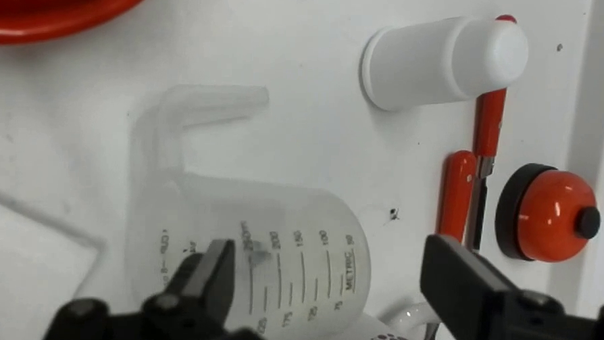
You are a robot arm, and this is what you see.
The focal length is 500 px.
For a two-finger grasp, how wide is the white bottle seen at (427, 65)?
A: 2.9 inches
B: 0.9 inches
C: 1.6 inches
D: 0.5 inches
C
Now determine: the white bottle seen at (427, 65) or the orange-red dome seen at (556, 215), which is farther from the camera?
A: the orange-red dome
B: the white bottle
A
